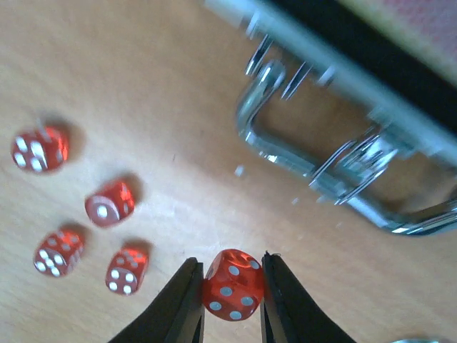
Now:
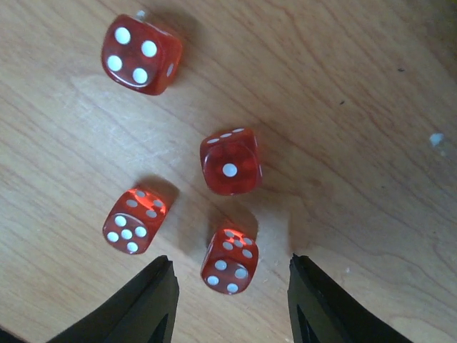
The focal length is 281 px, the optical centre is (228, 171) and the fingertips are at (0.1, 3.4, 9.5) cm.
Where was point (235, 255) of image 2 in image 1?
[125, 267]
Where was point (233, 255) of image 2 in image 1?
[124, 267]
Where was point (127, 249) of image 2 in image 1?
[53, 274]
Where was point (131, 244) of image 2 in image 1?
[53, 270]
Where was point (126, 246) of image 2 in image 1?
[51, 272]
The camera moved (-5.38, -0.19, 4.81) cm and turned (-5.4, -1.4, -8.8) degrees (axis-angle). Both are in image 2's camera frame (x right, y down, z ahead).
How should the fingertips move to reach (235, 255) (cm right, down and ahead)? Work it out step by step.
Match in image 1: (125, 267)
Lens distortion: small
Corrected for the turn = (125, 267) rotated by (5.4, 1.4, 8.8) degrees = (124, 222)
Parallax in x = 124 - 235 = -111 px
Pixels from centre = 124 - 228 = -104 px
Depth = (focal length × move right - pixels from centre × move ahead) / parallax = (281 × (-5.38) - (-104) × 4.81) / (-111) = (-1511.78 - (-500.24)) / (-111) = -1011.54 / (-111) = 9.1 cm
Right of the camera = (x - centre x) × depth / focal length = (235 - 228) × 9.1 / 281 = 0.2 cm
Down from the camera = (y - centre y) × depth / focal length = (255 - 171) × 9.1 / 281 = 2.7 cm
Offset = (right, down, depth) - fingertips = (0.2, 2.7, 9.1) - (0.1, 3.4, 9.5) = (0.1, -0.7, -0.4) cm
Between the fingers? yes
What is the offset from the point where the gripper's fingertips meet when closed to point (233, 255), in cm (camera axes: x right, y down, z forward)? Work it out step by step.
Match in image 1: (124, 267)
Lens distortion: small
Corrected for the turn = (124, 267) rotated by (5.4, 1.4, 8.8) degrees = (123, 222)
Parallax in x = 123 - 233 = -110 px
Pixels from centre = 123 - 228 = -105 px
Depth = (focal length × move right - pixels from centre × move ahead) / parallax = (281 × (-5.38) - (-105) × 4.81) / (-110) = (-1511.78 - (-505.05)) / (-110) = -1006.73 / (-110) = 9.2 cm
Right of the camera = (x - centre x) × depth / focal length = (233 - 228) × 9.2 / 281 = 0.2 cm
Down from the camera = (y - centre y) × depth / focal length = (255 - 171) × 9.2 / 281 = 2.8 cm
Offset = (right, down, depth) - fingertips = (0.2, 2.8, 9.2) - (0.1, 3.4, 9.5) = (0.1, -0.6, -0.3) cm
Between the fingers? yes
